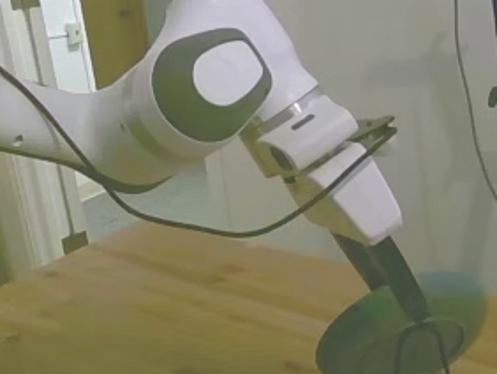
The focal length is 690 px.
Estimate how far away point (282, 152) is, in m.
0.561
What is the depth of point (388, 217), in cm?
54.3
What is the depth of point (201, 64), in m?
0.524
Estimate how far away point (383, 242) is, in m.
0.587
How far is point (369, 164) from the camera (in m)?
0.545
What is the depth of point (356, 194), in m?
0.541
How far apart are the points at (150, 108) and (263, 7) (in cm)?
14.8
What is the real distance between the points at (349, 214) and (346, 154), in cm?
4.8
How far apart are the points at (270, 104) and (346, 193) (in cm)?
10.2
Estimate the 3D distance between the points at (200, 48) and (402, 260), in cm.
25.1
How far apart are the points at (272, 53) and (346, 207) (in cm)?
14.5
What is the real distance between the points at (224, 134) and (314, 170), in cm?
7.8
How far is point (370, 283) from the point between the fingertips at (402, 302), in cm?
4.2
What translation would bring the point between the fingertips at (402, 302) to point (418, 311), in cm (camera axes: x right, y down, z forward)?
0.4, -0.2, -4.4
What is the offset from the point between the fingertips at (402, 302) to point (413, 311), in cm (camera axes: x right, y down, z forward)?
-0.1, -0.3, -4.5
